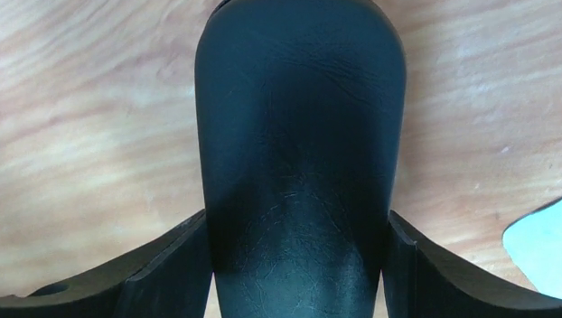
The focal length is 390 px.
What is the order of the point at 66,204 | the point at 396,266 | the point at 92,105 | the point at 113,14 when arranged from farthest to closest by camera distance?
the point at 66,204 → the point at 92,105 → the point at 113,14 → the point at 396,266

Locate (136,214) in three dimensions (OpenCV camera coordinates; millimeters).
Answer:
(-67, 26, 188)

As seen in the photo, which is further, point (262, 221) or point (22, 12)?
point (22, 12)

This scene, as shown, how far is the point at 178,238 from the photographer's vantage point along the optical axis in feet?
0.369

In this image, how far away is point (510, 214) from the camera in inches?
5.84

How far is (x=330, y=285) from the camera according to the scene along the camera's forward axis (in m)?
0.127

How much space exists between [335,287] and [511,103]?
0.088 meters

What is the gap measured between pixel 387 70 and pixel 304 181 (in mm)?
39

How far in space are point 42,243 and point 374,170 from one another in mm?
185

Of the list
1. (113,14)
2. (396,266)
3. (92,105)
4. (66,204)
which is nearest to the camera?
(396,266)

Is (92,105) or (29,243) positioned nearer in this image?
(92,105)

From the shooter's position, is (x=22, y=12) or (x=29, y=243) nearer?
(x=22, y=12)

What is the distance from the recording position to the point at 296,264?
0.125 meters

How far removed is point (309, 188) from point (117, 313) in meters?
0.060

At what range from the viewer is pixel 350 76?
103 millimetres

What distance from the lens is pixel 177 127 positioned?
0.526 ft

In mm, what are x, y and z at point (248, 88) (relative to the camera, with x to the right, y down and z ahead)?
(-8, -19, 107)

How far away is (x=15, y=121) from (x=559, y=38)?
0.692 feet

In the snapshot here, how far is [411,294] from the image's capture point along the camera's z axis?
97 mm

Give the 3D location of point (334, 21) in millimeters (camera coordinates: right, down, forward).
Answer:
(14, -35, 99)

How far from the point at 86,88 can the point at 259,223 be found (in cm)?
9.3

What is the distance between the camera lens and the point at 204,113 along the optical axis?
0.382ft

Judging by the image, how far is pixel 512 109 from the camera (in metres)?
0.129
